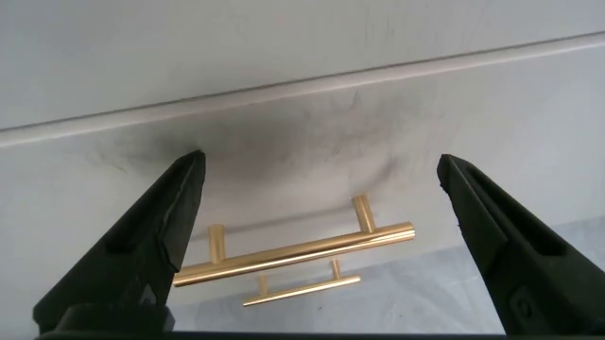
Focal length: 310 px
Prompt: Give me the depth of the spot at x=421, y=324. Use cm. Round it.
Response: 56 centimetres

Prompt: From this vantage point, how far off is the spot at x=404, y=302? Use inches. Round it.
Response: 22 inches

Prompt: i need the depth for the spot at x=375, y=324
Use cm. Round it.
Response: 56 centimetres

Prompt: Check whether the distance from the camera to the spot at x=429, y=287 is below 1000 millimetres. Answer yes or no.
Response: Yes

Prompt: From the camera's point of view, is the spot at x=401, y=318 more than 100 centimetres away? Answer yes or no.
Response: No

